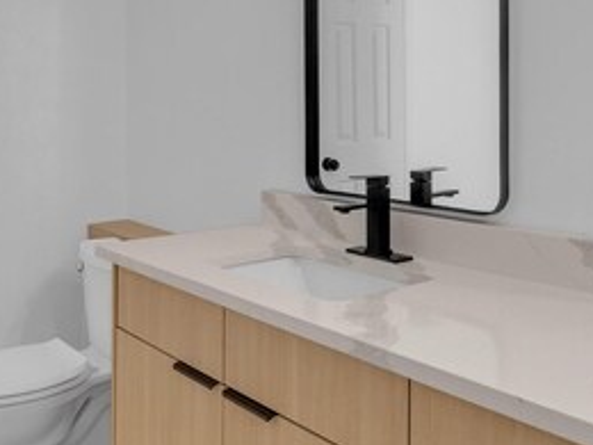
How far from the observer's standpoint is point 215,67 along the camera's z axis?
237 centimetres

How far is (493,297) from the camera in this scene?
1.42m

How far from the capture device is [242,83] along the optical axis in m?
2.27

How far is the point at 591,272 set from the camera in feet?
4.75

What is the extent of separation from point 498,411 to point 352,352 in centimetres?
25

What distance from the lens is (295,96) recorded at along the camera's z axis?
2098 millimetres

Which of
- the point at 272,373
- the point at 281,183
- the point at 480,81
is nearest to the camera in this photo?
the point at 272,373

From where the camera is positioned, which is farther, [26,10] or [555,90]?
[26,10]

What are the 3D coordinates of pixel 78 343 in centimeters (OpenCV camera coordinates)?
(-86, 46, 286)

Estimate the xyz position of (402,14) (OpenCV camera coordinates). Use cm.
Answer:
(26, -52, 179)

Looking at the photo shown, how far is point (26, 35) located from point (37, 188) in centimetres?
57

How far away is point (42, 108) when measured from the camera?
262 centimetres

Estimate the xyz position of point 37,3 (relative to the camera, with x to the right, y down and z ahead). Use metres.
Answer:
(-0.96, -0.81, 2.55)

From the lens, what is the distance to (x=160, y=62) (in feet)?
8.62

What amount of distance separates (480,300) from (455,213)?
37cm

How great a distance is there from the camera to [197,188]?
8.19ft

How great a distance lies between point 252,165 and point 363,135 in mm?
466

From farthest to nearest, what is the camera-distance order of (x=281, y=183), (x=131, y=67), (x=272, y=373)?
(x=131, y=67) > (x=281, y=183) > (x=272, y=373)

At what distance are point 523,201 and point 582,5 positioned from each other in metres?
0.42

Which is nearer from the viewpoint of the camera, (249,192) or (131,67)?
(249,192)

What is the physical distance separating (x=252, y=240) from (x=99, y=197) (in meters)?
1.11

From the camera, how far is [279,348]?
51.7 inches
